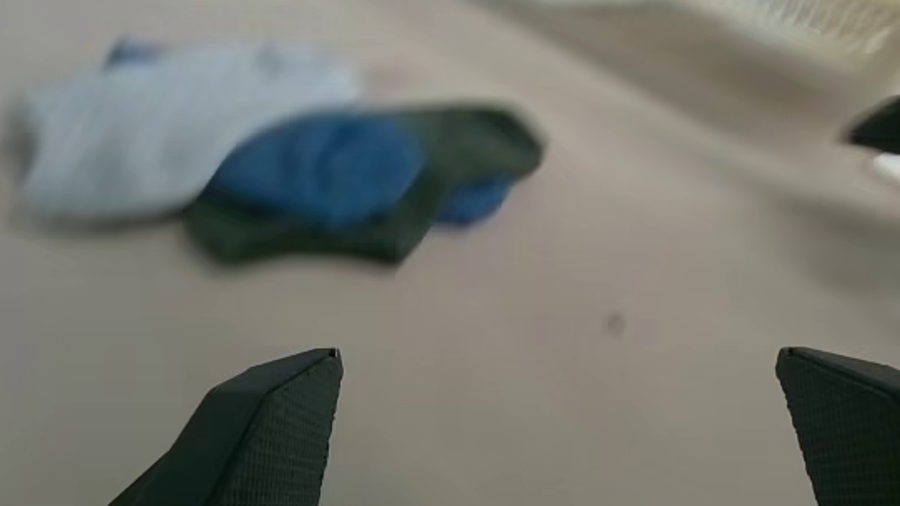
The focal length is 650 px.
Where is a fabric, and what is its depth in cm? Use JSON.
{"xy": [133, 140], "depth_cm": 24.7}
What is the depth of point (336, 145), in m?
0.267
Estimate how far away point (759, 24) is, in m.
0.408
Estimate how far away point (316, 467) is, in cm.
9.1
